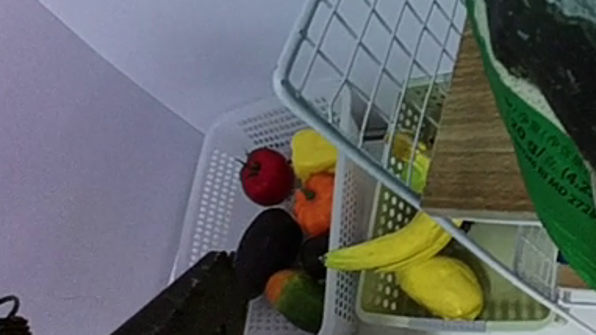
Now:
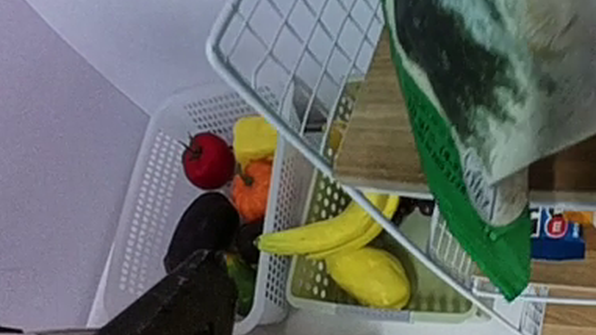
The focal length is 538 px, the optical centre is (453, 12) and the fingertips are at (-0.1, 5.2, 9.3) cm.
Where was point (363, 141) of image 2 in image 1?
[453, 167]
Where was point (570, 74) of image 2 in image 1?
out of view
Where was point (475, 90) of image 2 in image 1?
out of view
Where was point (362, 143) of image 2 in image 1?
[452, 169]
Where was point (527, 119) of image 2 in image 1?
out of view
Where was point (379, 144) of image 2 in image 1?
[472, 170]
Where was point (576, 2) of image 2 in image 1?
out of view
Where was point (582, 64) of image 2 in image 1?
out of view
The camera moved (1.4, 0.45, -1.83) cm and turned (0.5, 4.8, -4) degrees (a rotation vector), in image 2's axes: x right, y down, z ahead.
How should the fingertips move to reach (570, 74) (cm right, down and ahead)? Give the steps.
Same point in image 1: out of view, so can't triangulate
Estimated depth ~ 9.1 cm
Right of the camera = (x - centre x) * depth / focal length = (570 - 453) * 9.1 / 538 = 2.0 cm
Down from the camera = (y - centre y) * depth / focal length = (74 - 12) * 9.1 / 538 = 1.0 cm
Offset = (right, down, depth) - fingertips = (2.0, 1.0, 9.1) - (-0.1, 5.2, 9.3) = (2.1, -4.2, -0.2) cm
Would closing now pinch that exact spot? no
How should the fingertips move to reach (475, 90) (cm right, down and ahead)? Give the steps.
Same point in image 1: out of view, so can't triangulate
Estimated depth ~ 9.9 cm
Right of the camera = (x - centre x) * depth / focal length = (475 - 453) * 9.9 / 538 = 0.4 cm
Down from the camera = (y - centre y) * depth / focal length = (90 - 12) * 9.9 / 538 = 1.4 cm
Offset = (right, down, depth) - fingertips = (0.4, 1.4, 9.9) - (-0.1, 5.2, 9.3) = (0.5, -3.8, 0.6) cm
Would closing now pinch that exact spot? no
